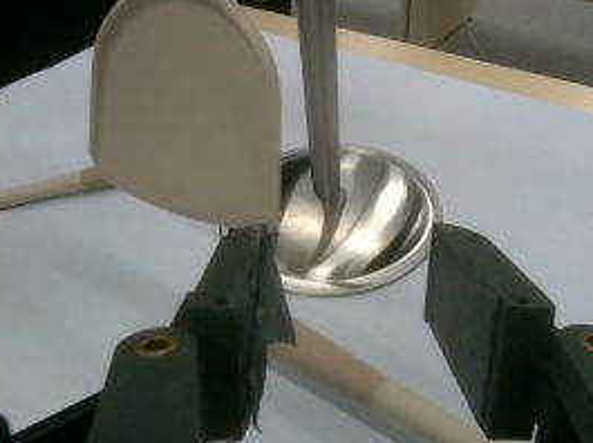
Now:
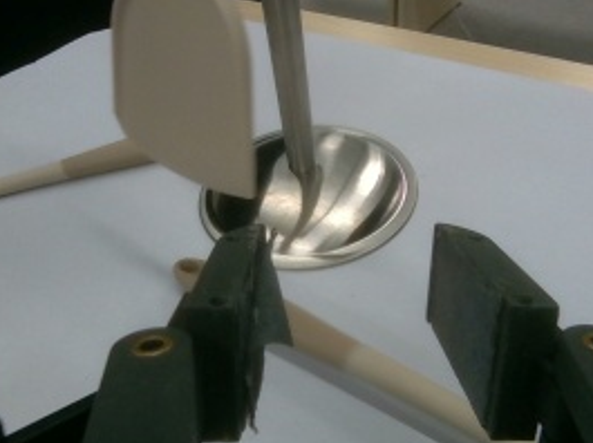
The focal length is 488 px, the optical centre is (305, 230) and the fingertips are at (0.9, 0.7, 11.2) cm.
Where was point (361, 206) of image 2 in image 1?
[383, 232]
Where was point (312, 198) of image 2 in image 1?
[333, 221]
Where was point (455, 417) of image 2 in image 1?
out of view
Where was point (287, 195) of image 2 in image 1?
[310, 218]
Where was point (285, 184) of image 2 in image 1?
[308, 206]
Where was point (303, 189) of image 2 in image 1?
[325, 212]
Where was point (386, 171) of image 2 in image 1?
[408, 194]
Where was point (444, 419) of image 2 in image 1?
out of view
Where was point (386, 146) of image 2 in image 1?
[407, 168]
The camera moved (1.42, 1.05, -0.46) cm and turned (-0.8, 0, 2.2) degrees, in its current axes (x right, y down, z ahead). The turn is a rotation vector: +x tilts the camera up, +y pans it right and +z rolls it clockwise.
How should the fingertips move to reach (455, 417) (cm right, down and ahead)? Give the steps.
Same point in image 1: out of view, so can't triangulate
Estimated depth ~ 20.7 cm
Right of the camera = (x - centre x) * depth / focal length = (455 - 305) * 20.7 / 488 = 6.4 cm
Down from the camera = (y - centre y) * depth / focal length = (417 - 230) * 20.7 / 488 = 7.9 cm
From the fingertips = (right, down, depth) - fingertips = (6.4, 7.9, 20.7) - (0.9, 0.7, 11.2) = (5.5, 7.2, 9.5) cm
Would closing now pinch that exact spot? no
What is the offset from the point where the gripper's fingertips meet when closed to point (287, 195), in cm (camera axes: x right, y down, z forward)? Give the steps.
Same point in image 1: (310, 218)
Lens distortion: small
Without the rotation = (310, 218) rotated by (0.8, 0, -2.2) degrees = (309, 211)
Disparity in x = 309 - 287 = 22 px
Pixels from centre = 309 - 305 = 4 px
Depth = (focal length * move right - pixels from centre * move ahead) / disparity = (488 * 1.42 - 4 * (-0.46)) / 22 = (692.96 - (-1.84)) / 22 = 694.8 / 22 = 31.6 cm
Right of the camera = (x - centre x) * depth / focal length = (287 - 305) * 31.6 / 488 = -1.2 cm
Down from the camera = (y - centre y) * depth / focal length = (195 - 230) * 31.6 / 488 = -2.3 cm
From the fingertips = (right, down, depth) - fingertips = (-1.2, -2.3, 31.6) - (0.9, 0.7, 11.2) = (-2.1, -3.0, 20.4) cm
Would closing now pinch that exact spot? no
